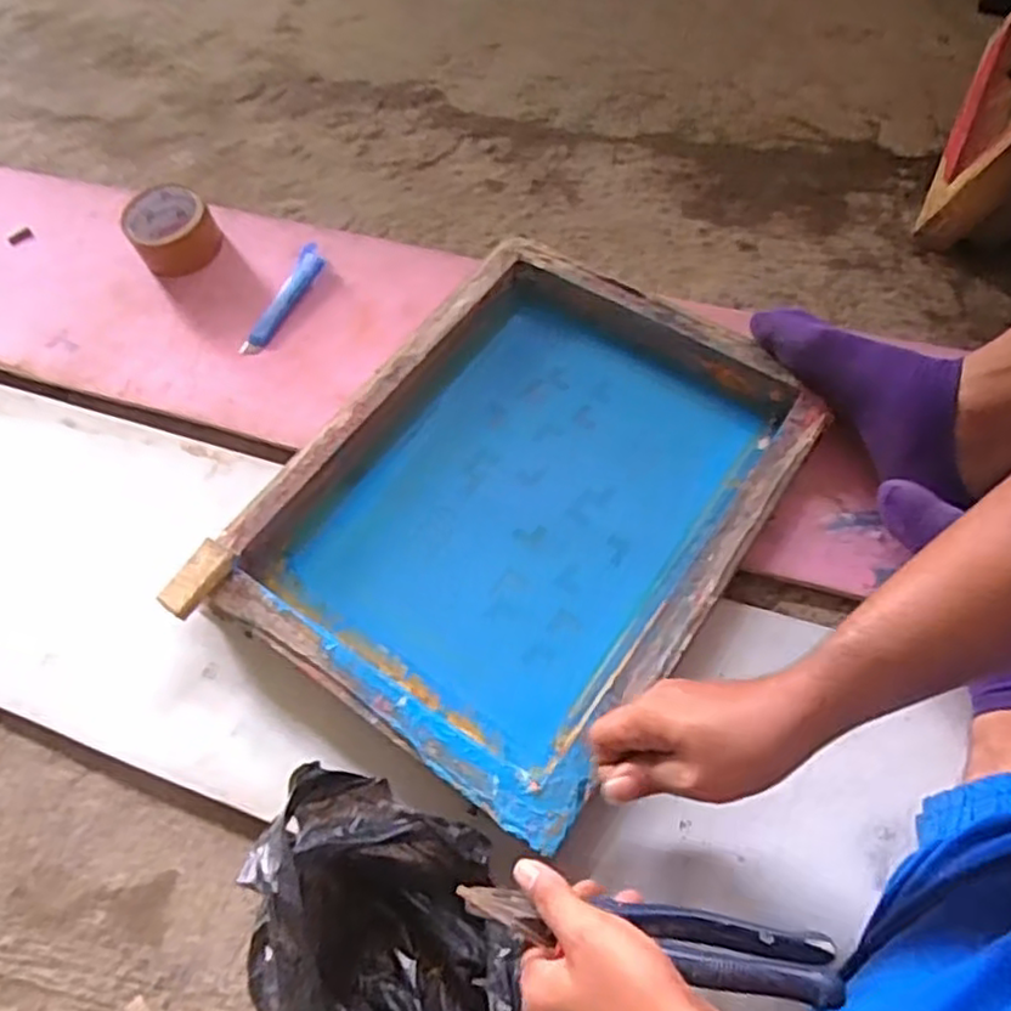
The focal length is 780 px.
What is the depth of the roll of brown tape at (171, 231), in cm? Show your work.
Opposite edges: (144, 190), (200, 269)
Physical size parallel to the image plane ≈ 10.6 cm
Size in pixels = √((200 - 144)² + (269 - 190)²) = 97 px
Distance = focal length × physical size / size in pixels = 780 × 10.6 / 97 = 85.2 cm
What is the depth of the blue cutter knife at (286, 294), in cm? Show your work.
Opposite edges: (317, 244), (249, 354)
Physical size parallel to the image plane ≈ 13.3 cm
Size in pixels = √((317 - 249)² + (354 - 244)²) = 129 px
Distance = focal length × physical size / size in pixels = 780 × 13.3 / 129 = 80.4 cm
